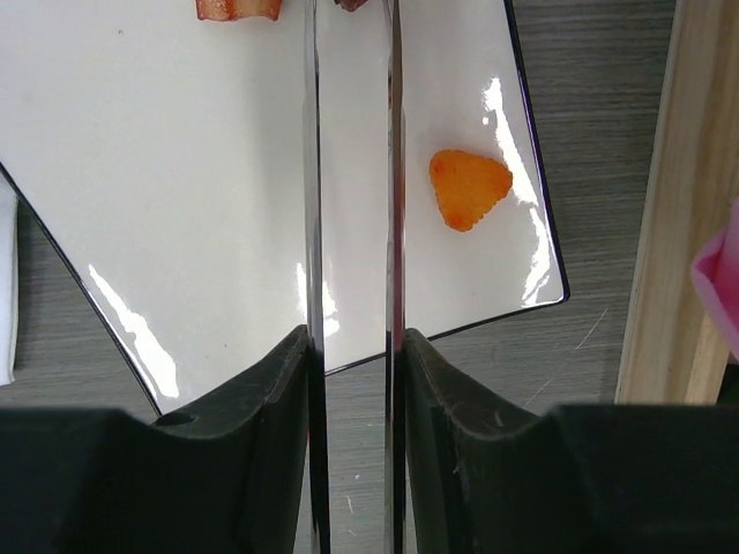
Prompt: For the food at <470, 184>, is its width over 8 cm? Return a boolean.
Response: False

